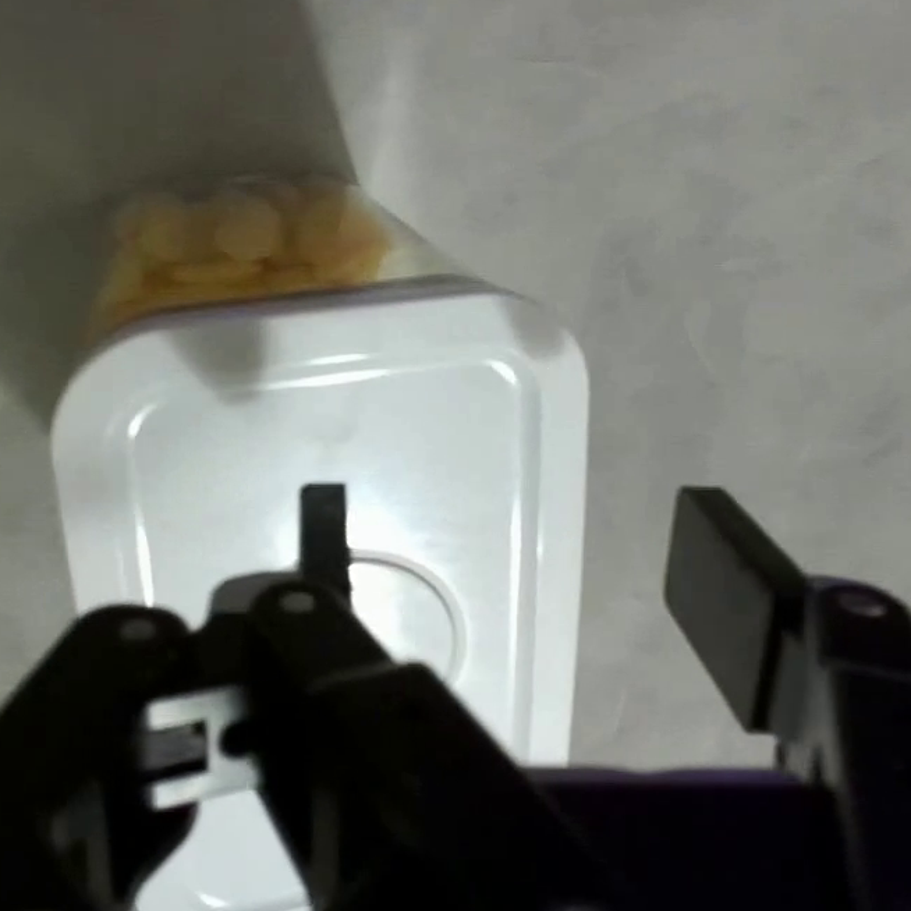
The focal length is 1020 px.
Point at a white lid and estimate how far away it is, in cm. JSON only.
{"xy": [387, 392], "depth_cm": 19.5}
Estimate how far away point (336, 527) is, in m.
0.146
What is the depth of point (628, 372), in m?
0.393
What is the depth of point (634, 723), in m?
0.470
